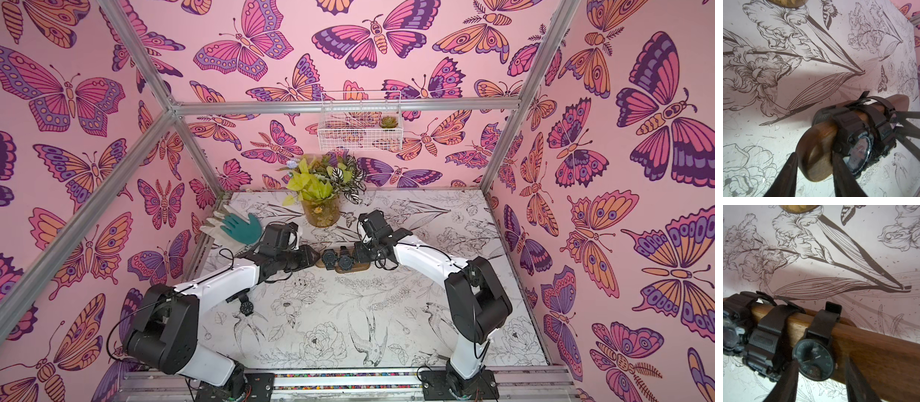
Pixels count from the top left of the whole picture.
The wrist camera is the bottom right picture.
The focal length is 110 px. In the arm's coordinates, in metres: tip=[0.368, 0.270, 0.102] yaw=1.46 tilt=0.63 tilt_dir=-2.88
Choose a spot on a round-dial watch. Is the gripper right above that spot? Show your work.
Round-dial watch: at (814, 361)
Going straight down, the gripper lands at: (822, 364)
Error right in the picture ≈ -0.006 m
Error up in the picture ≈ 0.001 m
Picture right, in the arm's axes = (cos(yaw), sin(yaw)) = (cos(1.46), sin(1.46)) = (0.111, 0.994)
Picture up, in the arm's axes = (-sin(yaw), cos(yaw)) = (-0.994, 0.111)
Move = error right * picture right + error up * picture up = -0.006 * (0.111, 0.994) + 0.001 * (-0.994, 0.111) = (-0.002, -0.006) m
New position = tip + move = (0.368, 0.270) + (-0.002, -0.006) = (0.366, 0.264) m
Distance to move = sqrt((-0.002)^2 + (-0.006)^2) = 0.006 m
Lined up (within 0.02 m)? 0.006 < 0.02, so yes
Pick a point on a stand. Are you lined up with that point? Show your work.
Stand: at (888, 358)
Going straight down, the gripper lands at: (822, 364)
Error right in the picture ≈ 0.053 m
Error up in the picture ≈ 0.008 m
Picture right, in the arm's axes = (cos(yaw), sin(yaw)) = (cos(1.46), sin(1.46)) = (0.111, 0.994)
Picture up, in the arm's axes = (-sin(yaw), cos(yaw)) = (-0.994, 0.111)
Move = error right * picture right + error up * picture up = 0.053 * (0.111, 0.994) + 0.008 * (-0.994, 0.111) = (-0.002, 0.054) m
New position = tip + move = (0.368, 0.270) + (-0.002, 0.054) = (0.366, 0.324) m
Distance to move = sqrt((-0.002)^2 + 0.054^2) = 0.054 m
Lined up (within 0.02 m)? 0.054 >= 0.02, so no
